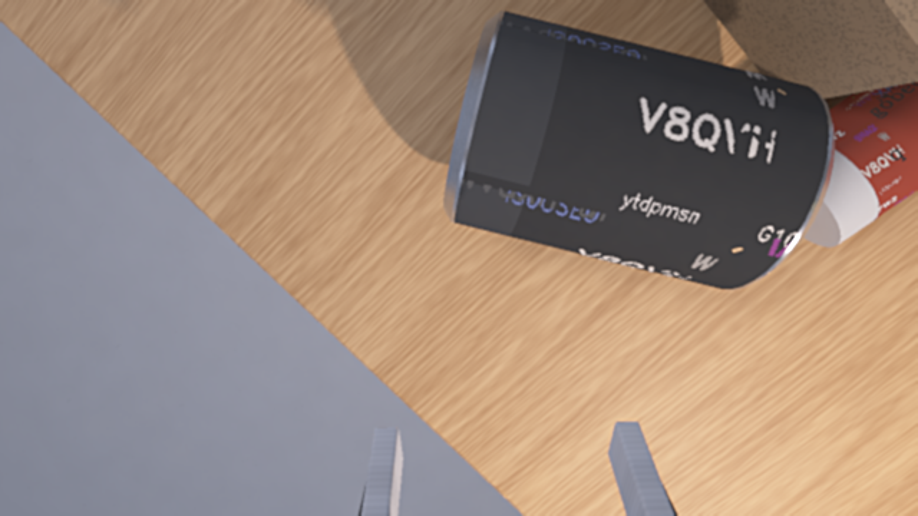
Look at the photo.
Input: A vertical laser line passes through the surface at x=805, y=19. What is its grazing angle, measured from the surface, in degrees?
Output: 0
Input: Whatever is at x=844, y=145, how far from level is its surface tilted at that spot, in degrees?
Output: 42
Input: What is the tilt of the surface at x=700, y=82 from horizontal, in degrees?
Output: 42
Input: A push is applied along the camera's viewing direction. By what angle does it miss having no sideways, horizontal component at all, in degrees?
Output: 12
